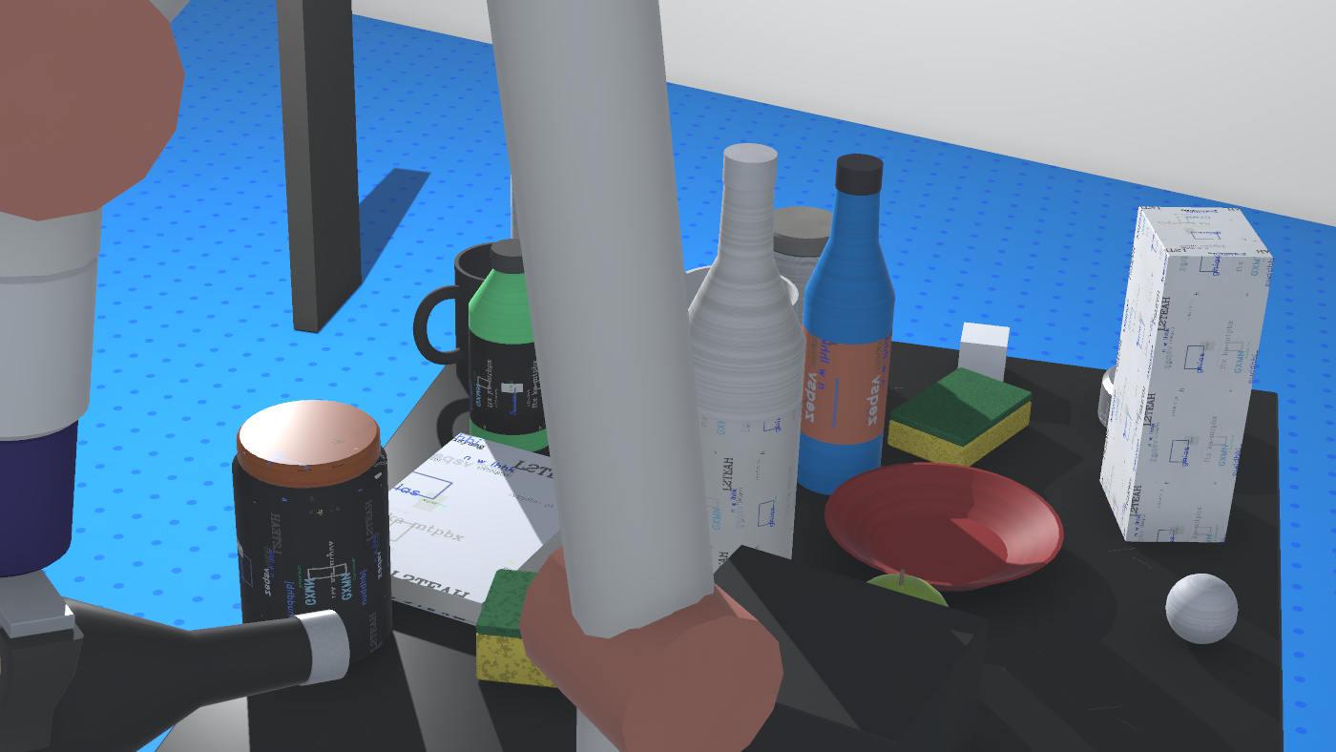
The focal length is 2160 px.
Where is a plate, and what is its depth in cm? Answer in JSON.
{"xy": [944, 524], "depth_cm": 143.4}
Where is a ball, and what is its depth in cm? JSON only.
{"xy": [1201, 608], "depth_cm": 130.0}
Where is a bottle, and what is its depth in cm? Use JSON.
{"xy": [505, 357], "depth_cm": 147.3}
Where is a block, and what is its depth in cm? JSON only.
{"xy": [984, 349], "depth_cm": 160.9}
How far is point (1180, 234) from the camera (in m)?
1.36
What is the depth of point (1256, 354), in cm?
136.8
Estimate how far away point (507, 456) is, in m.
1.47
